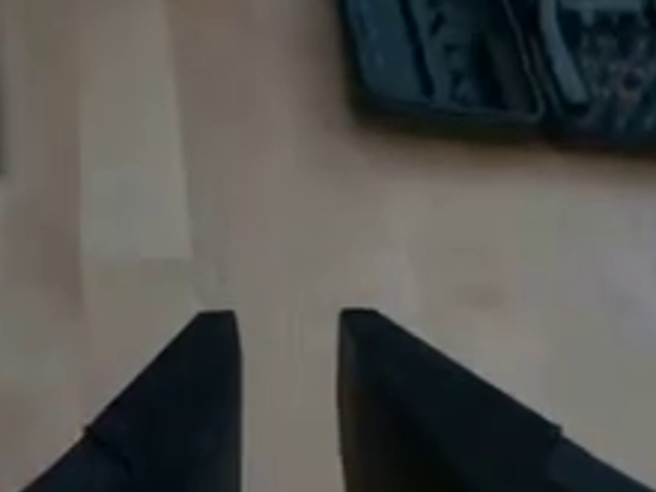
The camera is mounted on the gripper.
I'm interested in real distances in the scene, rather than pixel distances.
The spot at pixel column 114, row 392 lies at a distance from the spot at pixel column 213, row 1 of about 21.1 centimetres.
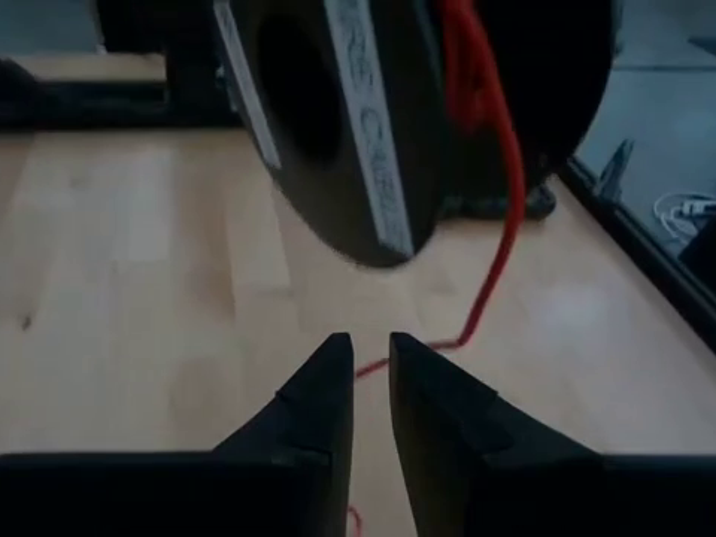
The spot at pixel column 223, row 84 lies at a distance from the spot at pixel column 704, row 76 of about 368.8 centimetres.
